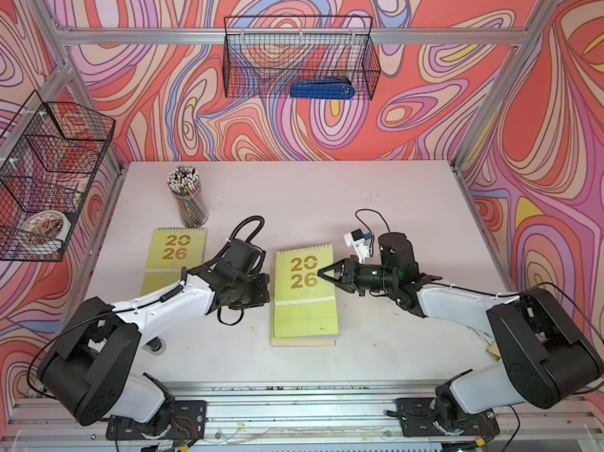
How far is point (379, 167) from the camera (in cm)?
124.9
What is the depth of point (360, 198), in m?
1.14
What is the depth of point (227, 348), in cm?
85.7
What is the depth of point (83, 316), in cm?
45.7
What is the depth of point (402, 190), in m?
1.15
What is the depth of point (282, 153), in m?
1.25
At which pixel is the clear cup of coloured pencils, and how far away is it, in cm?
(184, 183), 92.8 cm
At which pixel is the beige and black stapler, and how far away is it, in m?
(156, 345), 0.814 m
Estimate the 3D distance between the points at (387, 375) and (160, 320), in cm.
56.5
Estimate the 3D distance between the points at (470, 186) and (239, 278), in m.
0.90
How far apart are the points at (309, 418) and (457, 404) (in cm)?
29.7
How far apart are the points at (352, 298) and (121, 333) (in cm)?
62.3
